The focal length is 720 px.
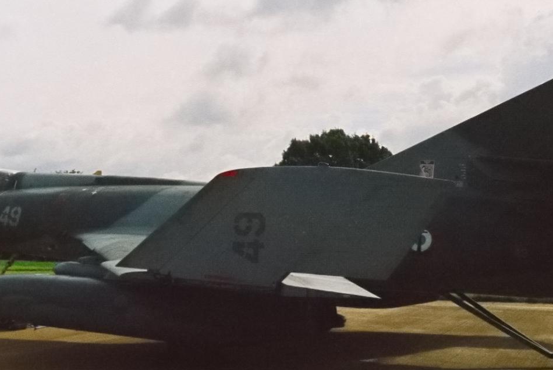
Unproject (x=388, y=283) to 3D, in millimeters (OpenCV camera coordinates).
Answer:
(1393, 1219, 8887)

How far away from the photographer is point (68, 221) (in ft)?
37.3

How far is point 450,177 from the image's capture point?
876 cm

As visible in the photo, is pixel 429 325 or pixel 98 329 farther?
pixel 429 325

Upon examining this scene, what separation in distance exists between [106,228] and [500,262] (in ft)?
19.2

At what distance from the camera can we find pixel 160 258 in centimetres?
678

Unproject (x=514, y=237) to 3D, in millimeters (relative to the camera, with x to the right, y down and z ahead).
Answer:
(2791, 618, 8313)

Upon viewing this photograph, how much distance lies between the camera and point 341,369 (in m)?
8.83

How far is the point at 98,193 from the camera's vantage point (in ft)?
37.5

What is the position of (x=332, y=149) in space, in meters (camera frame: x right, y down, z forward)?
(2.12, -1.32, 27.08)

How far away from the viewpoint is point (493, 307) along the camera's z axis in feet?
52.5

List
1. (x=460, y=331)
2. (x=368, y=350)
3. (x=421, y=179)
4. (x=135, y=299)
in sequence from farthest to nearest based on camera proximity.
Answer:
(x=460, y=331) > (x=368, y=350) > (x=135, y=299) > (x=421, y=179)

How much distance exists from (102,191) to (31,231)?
1.40 metres

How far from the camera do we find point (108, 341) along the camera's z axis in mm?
10927

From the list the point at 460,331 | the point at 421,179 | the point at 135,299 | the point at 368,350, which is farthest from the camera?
the point at 460,331

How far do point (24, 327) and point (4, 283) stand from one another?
338cm

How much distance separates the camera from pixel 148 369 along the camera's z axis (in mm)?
8697

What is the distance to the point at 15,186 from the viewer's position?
41.5ft

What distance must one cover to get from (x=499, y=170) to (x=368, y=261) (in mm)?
3330

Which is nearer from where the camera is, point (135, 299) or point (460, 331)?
point (135, 299)

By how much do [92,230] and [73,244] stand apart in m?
0.51

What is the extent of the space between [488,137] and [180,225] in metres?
4.12

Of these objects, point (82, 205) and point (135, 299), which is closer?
point (135, 299)
